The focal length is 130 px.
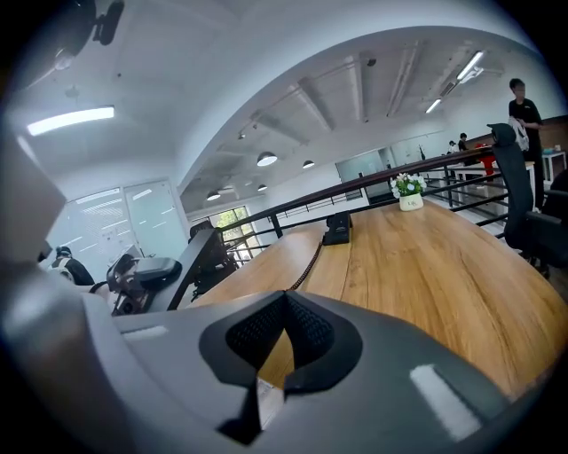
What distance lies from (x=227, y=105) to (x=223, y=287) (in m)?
1.883

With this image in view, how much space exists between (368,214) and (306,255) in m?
0.527

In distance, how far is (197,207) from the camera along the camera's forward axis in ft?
14.534

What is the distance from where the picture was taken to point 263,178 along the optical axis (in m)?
6.029

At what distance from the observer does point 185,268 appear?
0.165 metres

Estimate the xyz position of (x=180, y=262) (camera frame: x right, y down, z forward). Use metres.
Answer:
(-0.168, 0.059, 0.178)

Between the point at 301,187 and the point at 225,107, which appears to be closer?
the point at 225,107

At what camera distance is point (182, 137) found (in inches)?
76.21

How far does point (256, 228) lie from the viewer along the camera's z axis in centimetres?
600.4

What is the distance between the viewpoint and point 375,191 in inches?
177.45

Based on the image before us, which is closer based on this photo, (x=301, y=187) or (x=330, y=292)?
(x=330, y=292)

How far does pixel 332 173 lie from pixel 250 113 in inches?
175.55

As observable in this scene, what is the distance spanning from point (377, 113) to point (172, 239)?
651.1 centimetres

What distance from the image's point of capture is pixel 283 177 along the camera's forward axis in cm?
590.9

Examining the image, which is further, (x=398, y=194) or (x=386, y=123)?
(x=386, y=123)

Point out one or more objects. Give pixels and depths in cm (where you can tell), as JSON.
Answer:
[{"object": "cord", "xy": [309, 266]}, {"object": "handset", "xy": [336, 230], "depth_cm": 57.0}]

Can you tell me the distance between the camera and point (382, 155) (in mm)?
4043

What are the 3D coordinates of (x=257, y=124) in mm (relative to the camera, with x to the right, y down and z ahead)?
(-742, -2667, 3032)
